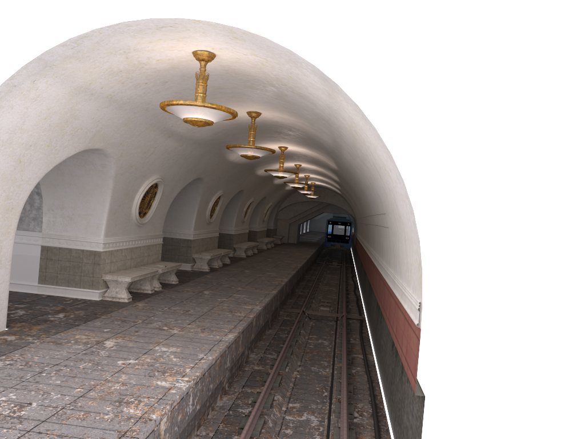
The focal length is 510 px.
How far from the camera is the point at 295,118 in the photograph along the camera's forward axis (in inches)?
386

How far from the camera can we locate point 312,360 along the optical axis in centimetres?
1120

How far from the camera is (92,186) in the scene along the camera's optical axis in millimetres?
9846

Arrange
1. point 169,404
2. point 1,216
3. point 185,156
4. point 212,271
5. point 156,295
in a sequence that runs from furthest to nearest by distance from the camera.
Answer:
point 212,271
point 185,156
point 156,295
point 1,216
point 169,404

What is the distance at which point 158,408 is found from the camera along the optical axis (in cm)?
500

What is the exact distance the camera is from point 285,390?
902cm

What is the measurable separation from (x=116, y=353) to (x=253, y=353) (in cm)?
463

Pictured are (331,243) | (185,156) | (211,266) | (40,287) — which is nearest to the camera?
(40,287)

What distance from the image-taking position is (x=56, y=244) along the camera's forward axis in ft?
33.3

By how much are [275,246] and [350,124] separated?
81.0 ft

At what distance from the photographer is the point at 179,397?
17.7 feet

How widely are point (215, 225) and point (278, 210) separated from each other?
52.0ft

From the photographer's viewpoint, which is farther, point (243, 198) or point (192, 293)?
point (243, 198)

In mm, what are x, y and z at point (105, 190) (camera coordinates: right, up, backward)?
(-3640, 561, -9857)

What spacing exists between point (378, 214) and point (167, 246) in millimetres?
8120

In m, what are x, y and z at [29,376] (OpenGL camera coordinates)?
(-2.88, -1.73, -5.55)

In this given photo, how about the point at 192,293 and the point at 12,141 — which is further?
the point at 192,293

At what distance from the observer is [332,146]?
421 inches

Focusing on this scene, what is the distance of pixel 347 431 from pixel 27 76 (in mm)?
5928

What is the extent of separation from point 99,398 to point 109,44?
396 centimetres

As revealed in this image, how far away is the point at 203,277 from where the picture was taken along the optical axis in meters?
14.6

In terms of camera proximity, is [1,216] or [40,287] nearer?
[1,216]

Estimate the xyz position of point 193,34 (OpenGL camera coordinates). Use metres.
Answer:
(-1.16, 2.16, -5.91)
